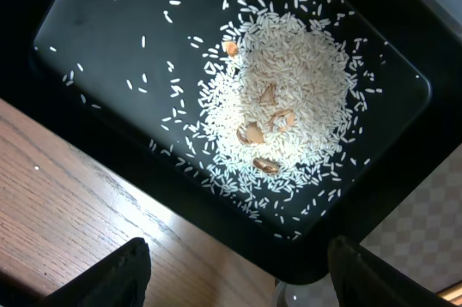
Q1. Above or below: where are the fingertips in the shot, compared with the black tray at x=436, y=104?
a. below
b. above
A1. a. below

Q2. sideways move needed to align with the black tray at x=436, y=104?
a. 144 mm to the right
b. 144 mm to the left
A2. a. 144 mm to the right

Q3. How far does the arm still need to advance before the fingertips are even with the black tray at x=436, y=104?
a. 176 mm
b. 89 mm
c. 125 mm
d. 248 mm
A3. c. 125 mm

